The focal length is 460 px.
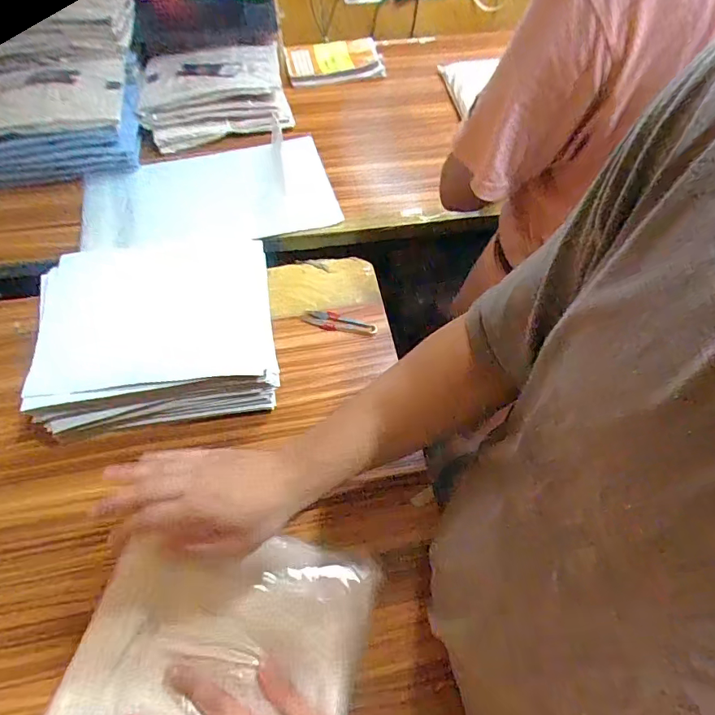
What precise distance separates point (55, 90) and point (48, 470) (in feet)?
1.88

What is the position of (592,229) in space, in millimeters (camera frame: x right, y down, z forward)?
(134, -73, 264)

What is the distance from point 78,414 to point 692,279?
542 millimetres

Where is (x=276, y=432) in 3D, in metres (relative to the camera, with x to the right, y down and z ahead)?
(-0.097, 0.090, 0.556)

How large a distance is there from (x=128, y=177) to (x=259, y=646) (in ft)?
2.42

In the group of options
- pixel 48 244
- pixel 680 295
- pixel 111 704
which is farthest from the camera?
pixel 48 244

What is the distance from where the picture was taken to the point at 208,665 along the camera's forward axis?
40.8 cm

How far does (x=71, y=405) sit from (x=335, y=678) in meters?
0.37

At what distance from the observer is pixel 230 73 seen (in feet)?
2.65

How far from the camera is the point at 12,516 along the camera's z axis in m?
0.50

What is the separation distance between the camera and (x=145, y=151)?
80.6 centimetres

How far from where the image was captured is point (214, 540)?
400mm

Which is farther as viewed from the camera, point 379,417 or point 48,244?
point 48,244

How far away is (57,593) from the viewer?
460mm

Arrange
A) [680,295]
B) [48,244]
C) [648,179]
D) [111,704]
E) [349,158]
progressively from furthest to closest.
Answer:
[349,158], [48,244], [111,704], [648,179], [680,295]

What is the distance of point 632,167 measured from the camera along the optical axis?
0.23 m

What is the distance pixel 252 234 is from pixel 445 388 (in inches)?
28.29

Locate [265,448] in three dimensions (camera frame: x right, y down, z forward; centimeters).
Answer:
(-10.9, 10.7, 54.9)

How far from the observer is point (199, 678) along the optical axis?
402 mm

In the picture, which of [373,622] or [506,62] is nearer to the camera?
[506,62]

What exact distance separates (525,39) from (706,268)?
0.976ft

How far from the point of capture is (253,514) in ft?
1.34

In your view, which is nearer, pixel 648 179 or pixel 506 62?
pixel 648 179
